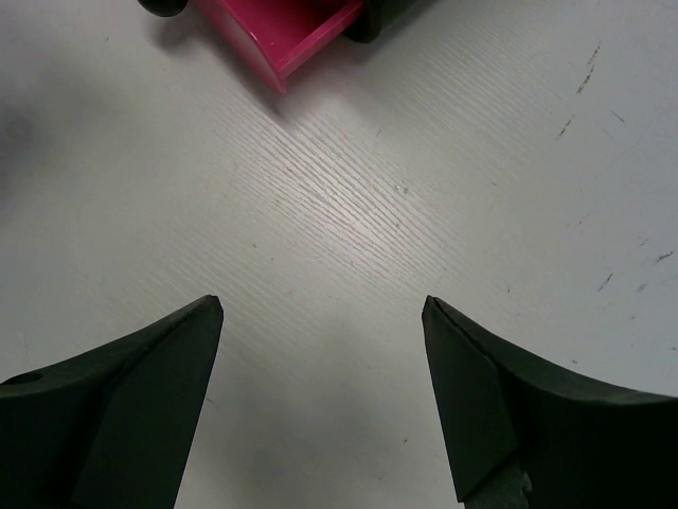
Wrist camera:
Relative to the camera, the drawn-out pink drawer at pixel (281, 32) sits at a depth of 25.5 centimeters.
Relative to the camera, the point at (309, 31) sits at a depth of 25.7 centimeters.
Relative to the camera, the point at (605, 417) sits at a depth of 5.0 centimeters.
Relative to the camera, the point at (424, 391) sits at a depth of 25.7 centimeters.
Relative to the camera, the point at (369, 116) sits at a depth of 26.5 centimeters.
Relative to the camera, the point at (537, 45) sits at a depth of 27.4 centimeters.
